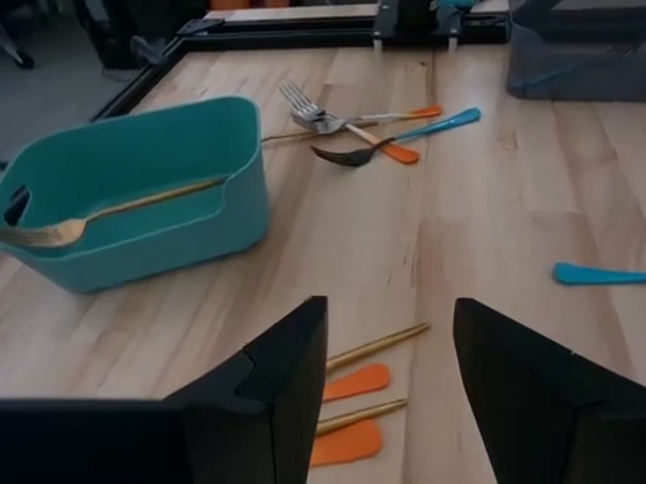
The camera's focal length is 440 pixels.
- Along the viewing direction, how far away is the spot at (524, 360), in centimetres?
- 7.0 centimetres
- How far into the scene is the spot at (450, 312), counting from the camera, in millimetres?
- 305 millimetres
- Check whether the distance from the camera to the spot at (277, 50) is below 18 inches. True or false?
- false
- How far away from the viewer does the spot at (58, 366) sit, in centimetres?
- 32.1 centimetres
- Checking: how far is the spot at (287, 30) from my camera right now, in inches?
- 27.5 inches
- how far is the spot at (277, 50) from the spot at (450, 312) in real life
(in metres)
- 0.532 metres
